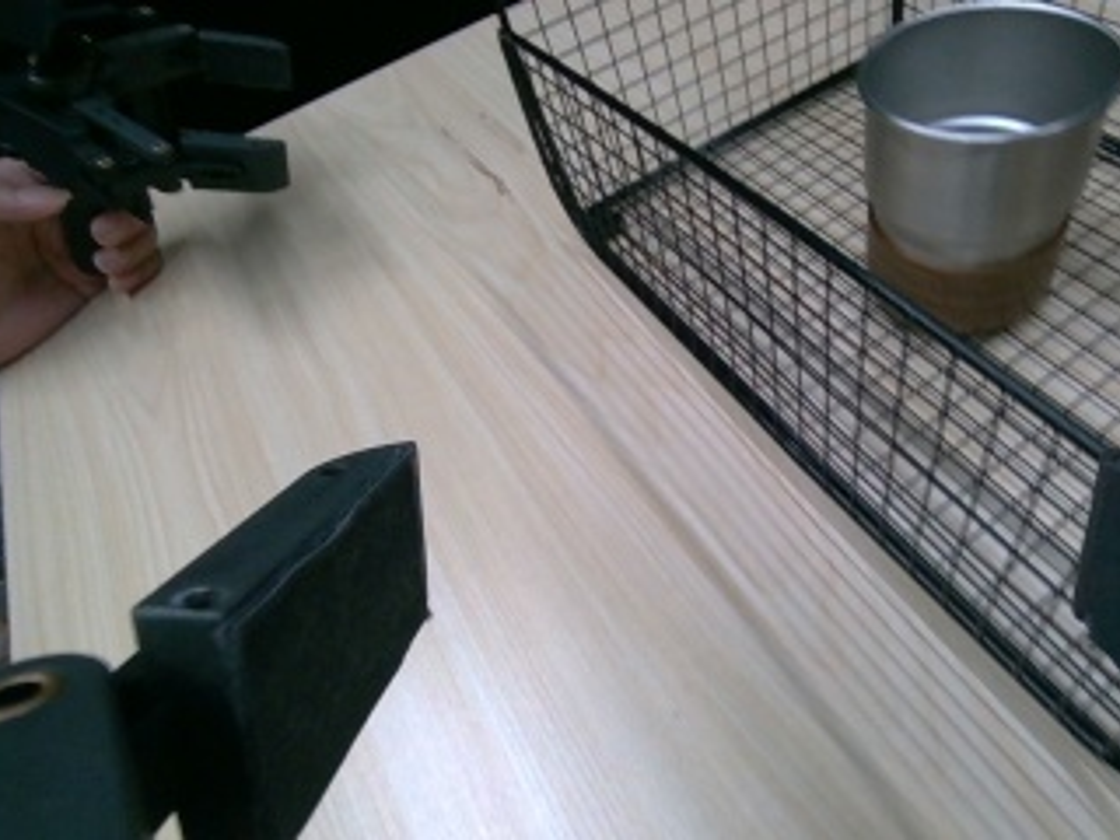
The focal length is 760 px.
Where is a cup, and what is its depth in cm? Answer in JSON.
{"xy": [992, 78], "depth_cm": 27.0}
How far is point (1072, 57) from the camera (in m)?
0.246
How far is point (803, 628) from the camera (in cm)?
23.3
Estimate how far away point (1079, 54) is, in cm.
24.3
